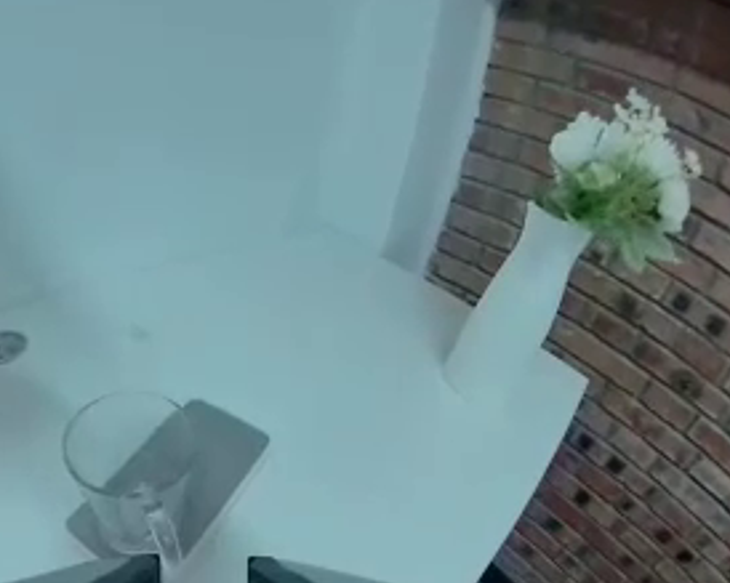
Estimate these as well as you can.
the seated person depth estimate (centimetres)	not in the image
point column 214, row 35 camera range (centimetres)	50.1
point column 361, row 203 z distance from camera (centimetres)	80.9
